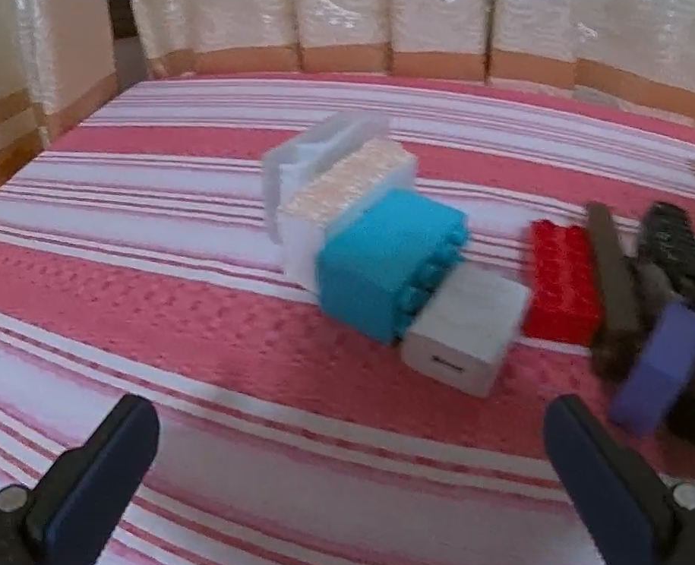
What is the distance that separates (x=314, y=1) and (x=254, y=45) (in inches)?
3.25

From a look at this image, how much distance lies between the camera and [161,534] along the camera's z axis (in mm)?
130

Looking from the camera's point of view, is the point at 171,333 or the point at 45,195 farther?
the point at 45,195

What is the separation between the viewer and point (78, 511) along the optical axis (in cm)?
6.6

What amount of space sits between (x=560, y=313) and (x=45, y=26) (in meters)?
0.457

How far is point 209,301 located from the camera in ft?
0.687

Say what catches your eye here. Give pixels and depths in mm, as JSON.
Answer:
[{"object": "striped cloth", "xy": [135, 310], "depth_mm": 206}]

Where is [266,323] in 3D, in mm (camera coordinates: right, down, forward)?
(-35, 18, 200)

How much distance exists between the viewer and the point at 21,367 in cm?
17.7

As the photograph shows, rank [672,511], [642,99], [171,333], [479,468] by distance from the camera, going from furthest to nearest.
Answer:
[642,99] > [171,333] > [479,468] > [672,511]

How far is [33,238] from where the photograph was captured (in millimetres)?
252

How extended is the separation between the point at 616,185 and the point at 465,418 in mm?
224

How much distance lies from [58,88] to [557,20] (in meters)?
0.479

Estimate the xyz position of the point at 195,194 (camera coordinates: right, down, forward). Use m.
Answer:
(-0.096, -0.056, 0.280)

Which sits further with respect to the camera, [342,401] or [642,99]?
[642,99]

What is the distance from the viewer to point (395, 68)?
16.95 inches

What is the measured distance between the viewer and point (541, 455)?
14.9cm

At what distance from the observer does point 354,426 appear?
16.2 cm
